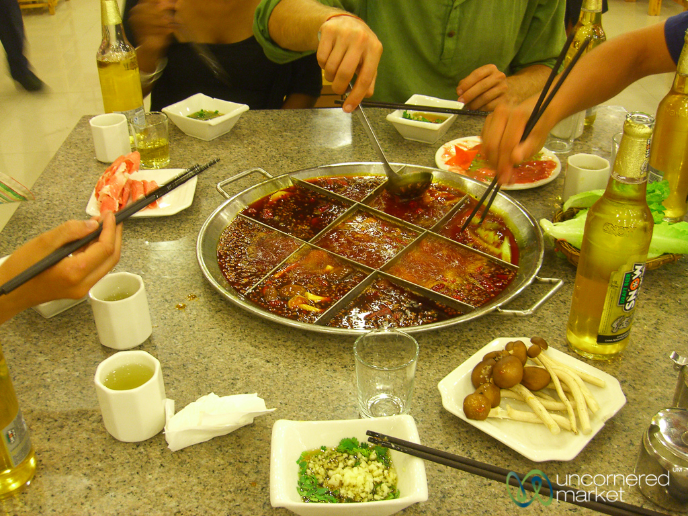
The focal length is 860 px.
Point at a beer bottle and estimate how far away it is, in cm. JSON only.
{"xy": [613, 251], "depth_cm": 77.5}
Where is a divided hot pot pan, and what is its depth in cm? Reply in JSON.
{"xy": [367, 273], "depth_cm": 96.5}
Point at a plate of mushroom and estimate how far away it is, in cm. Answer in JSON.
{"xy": [533, 397], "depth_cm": 75.9}
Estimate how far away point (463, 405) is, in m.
0.754
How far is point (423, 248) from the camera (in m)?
1.019
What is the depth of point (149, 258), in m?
1.003
